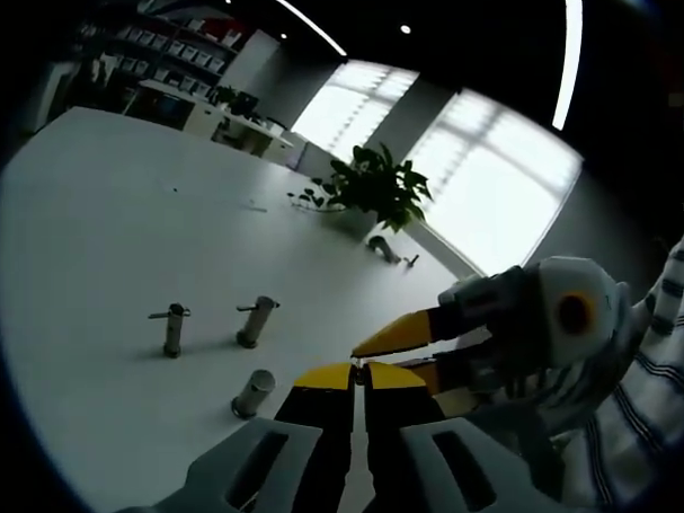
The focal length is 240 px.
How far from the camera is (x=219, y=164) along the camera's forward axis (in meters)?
0.687

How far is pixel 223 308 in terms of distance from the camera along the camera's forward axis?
270 mm

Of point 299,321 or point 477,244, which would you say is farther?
point 477,244

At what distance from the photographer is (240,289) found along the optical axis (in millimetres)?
319

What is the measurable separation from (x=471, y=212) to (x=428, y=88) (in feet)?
5.904

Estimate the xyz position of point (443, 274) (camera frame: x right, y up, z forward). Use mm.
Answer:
(690, -122, 1523)

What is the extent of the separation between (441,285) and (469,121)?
90.43 inches

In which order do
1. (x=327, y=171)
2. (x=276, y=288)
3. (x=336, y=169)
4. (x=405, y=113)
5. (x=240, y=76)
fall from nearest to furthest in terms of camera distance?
1. (x=276, y=288)
2. (x=336, y=169)
3. (x=327, y=171)
4. (x=405, y=113)
5. (x=240, y=76)

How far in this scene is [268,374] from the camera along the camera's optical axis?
0.538 feet

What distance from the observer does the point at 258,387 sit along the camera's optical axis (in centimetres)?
15.1

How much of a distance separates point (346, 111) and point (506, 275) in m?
3.946

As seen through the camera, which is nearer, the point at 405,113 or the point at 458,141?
the point at 458,141

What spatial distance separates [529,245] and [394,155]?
186.8 centimetres

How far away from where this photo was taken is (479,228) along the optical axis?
219.2cm

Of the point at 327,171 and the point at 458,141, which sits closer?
the point at 327,171

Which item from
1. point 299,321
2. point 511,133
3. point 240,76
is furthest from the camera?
point 240,76

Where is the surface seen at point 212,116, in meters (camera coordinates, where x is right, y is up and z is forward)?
(-1.521, 1.607, 2.115)

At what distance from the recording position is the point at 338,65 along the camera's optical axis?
3.516 metres

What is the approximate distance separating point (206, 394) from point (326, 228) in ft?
2.185

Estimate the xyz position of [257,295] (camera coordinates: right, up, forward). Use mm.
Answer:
(-124, -57, 331)

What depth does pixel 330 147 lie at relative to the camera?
3.427 m

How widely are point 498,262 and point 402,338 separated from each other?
2.492m

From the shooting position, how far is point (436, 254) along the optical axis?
2405 mm
